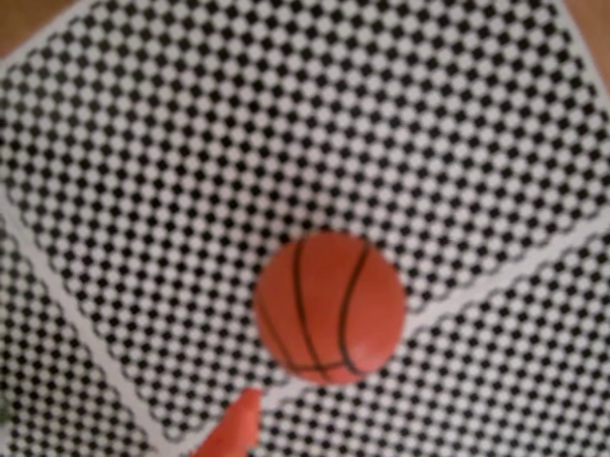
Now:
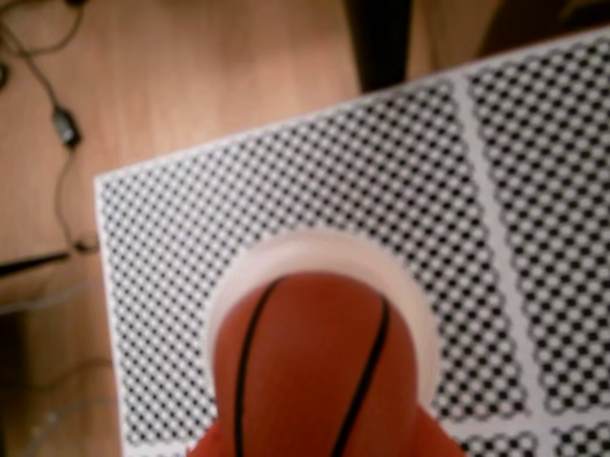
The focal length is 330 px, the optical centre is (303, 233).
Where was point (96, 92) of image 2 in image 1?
out of view
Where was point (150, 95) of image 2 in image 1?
out of view
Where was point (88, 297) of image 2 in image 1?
out of view
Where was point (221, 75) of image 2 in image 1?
out of view
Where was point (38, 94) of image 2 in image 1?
out of view
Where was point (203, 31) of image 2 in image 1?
out of view
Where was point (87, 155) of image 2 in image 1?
out of view
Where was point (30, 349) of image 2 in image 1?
out of view
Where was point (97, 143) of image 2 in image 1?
out of view
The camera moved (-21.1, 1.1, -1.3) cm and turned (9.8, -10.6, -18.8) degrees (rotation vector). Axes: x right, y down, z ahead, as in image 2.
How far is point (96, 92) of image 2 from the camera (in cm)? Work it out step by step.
In image 1: out of view, so can't triangulate
Depth by eye ≈ 86.4 cm
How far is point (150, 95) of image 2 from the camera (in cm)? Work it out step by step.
In image 1: out of view, so can't triangulate
Depth by eye ≈ 82.1 cm
